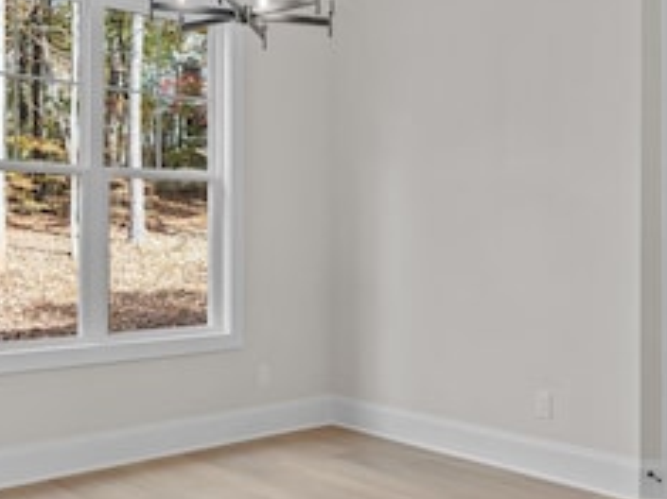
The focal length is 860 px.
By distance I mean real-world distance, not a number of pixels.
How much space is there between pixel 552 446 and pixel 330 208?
1.99 metres

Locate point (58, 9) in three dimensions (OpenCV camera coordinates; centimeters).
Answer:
(-138, -120, 422)

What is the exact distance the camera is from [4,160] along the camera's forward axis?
4.02 metres

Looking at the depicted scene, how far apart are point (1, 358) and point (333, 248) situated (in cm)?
216

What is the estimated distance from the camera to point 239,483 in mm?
4053

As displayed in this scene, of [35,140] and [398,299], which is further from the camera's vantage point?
[398,299]

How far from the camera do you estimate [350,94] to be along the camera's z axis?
17.1 feet

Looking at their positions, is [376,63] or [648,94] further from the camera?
[376,63]

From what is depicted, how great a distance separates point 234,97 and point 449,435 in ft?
7.21

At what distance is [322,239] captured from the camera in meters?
5.34

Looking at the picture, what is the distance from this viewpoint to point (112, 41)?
4439mm

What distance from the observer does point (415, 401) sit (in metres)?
4.86

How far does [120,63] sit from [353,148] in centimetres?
149

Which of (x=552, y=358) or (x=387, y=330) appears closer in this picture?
(x=552, y=358)

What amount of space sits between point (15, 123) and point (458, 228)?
2.31 m

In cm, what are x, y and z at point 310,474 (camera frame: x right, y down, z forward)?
(-12, 109, 421)

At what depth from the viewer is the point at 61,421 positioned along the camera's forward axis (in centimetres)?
413

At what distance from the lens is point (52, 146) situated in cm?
421

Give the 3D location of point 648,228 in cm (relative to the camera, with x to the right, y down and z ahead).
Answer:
(137, -10, 384)

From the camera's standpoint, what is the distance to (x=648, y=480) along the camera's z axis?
12.6 feet

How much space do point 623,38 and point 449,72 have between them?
3.31 ft
